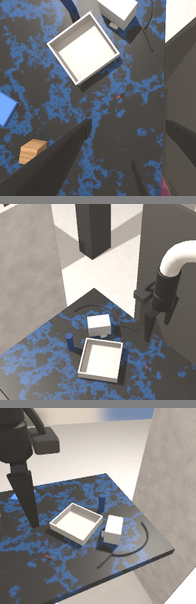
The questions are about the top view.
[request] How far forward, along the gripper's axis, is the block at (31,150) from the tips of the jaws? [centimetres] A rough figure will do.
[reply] 16
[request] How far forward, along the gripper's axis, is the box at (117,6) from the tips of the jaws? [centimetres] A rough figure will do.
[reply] 15
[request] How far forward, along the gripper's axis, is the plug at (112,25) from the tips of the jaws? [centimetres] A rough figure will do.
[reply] 20
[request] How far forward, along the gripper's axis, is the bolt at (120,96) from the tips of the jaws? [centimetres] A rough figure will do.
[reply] 20
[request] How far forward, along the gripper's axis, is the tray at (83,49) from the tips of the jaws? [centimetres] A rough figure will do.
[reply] 21
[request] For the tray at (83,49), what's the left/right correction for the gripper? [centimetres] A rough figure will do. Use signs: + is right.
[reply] -11
